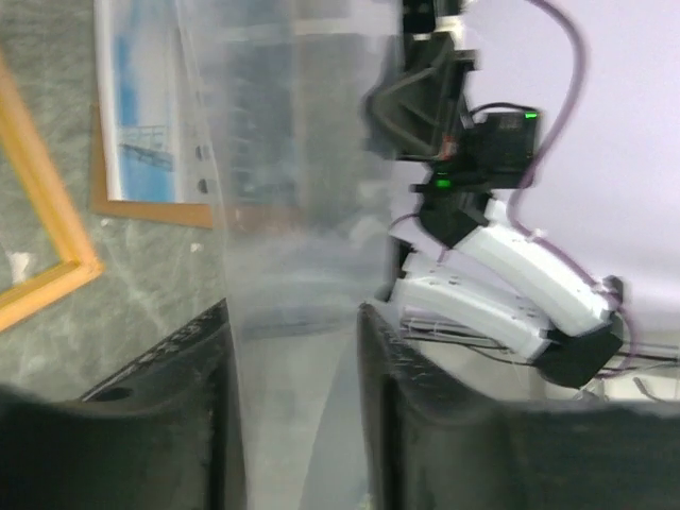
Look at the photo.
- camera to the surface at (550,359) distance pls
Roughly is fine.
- ~548 millimeters
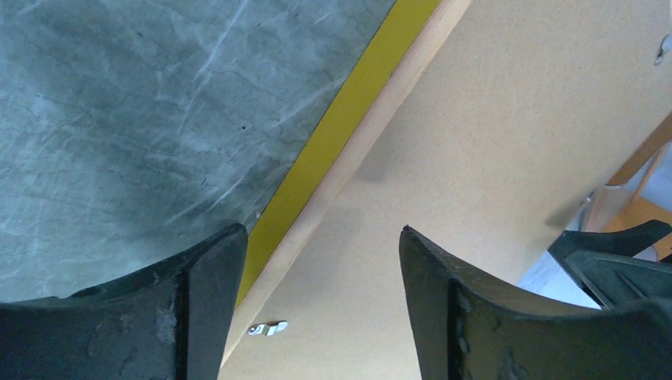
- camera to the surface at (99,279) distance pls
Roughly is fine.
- ~129 millimeters
